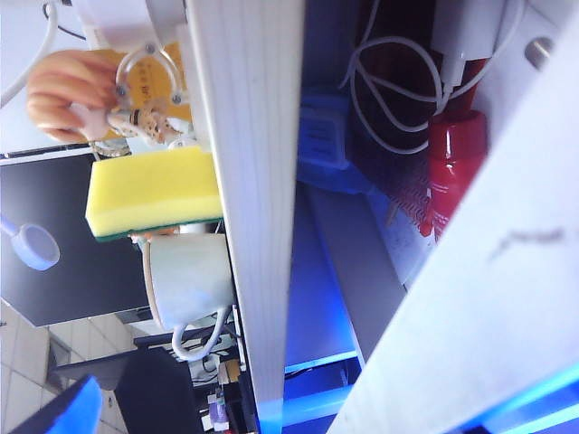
Q1. Give the depth of the spot at (164, 295) relative to the camera. Use mm. Roughly is fine. Don't use digits.
A1. three hundred ninety-six millimetres

Q2. Which one is farther, camera-wise: the spot at (282, 154) or the spot at (228, 25)?
A2. the spot at (282, 154)

Q3. What's nearer the camera in this picture, the spot at (61, 221) or the spot at (178, 382)?
A3. the spot at (61, 221)

Q4. Need depth of the spot at (140, 174) from the camera. Use mm. Roughly is fine. Don't use digits.
A4. three hundred thirty-one millimetres

Q5. How much distance separates the camera from the spot at (105, 302)? Use mm. Roughly is fine. Don't use digits.
A5. nine hundred seventy millimetres

Q6. Please determine how far apart the spot at (282, 154) and the spot at (164, 295) are. Use mm. Roughly is fine. Don't use digits.
A6. three hundred seventeen millimetres

Q7. Straight-line distance, the spot at (140, 174) to the spot at (178, 382)? Use mm. Roughly is fine. Don't use digits.
A7. one thousand three hundred forty-three millimetres

